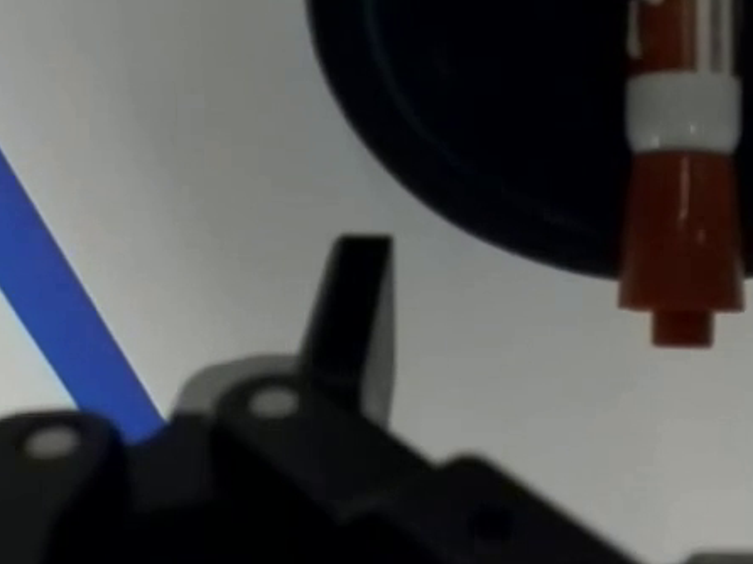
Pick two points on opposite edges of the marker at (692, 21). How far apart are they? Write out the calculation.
Actual size ≈ 1.5 cm
Edges: (628, 21), (736, 21)
Size in the image = 736 - 628 = 108 px
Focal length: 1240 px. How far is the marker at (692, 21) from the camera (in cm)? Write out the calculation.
Distance from the camera = focal length × actual size / size in the image = 1240 × 1.5 / 108 = 17.2 cm
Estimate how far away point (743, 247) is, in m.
0.185
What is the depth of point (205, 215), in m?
0.314
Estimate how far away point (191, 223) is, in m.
0.316
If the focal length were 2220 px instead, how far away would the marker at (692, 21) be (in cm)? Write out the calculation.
Distance from the camera = focal length × actual size / size in the image = 2220 × 1.5 / 108 = 30.8 cm
